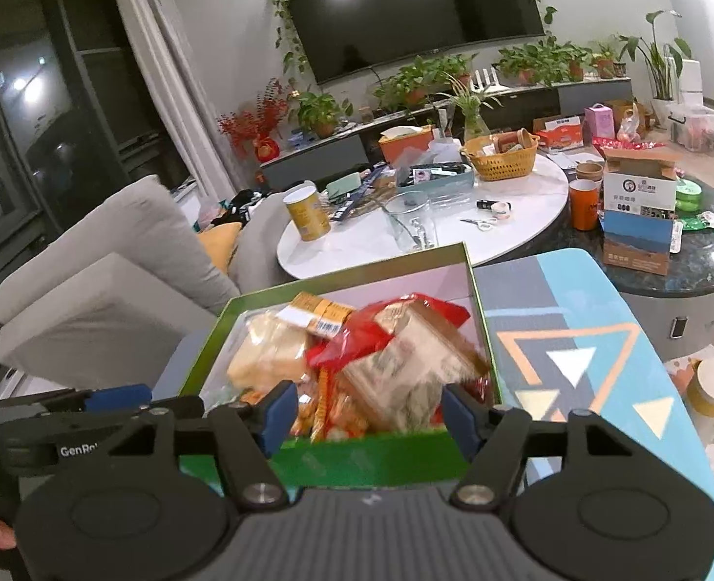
The green box at x=366, y=458 and the cardboard box at x=638, y=211: how much farther off is the second one?
A. 26 cm
B. 48 cm
A.
The pale bread pack at x=273, y=347 and the point at x=255, y=307: how much farther off is the second one?
A. 71 cm
B. 21 cm
C. 39 cm
D. 11 cm
D.
The orange box at x=316, y=311 and the point at x=255, y=150: how much farther off is the second one?
A. 354 cm
B. 107 cm
C. 195 cm
D. 59 cm
C.
The patterned board at x=584, y=327 and the point at x=668, y=197: how much farther off is the second one?
A. 6 cm
B. 9 cm
C. 14 cm
C.
The point at x=105, y=404 and the point at x=205, y=246: how much farther off is the second one?
A. 185 cm
B. 126 cm
C. 86 cm
D. 272 cm
C.
Is the red bag at x=360, y=338 more distant from the camera than 46 cm?
A. Yes
B. No
B.
Need depth of the point at x=298, y=40 from the camera.
A. 197 cm
B. 314 cm
A.
whether the brown-grey pack at x=403, y=367 is farther from the viewer than the point at x=540, y=226
A. Yes
B. No
B.
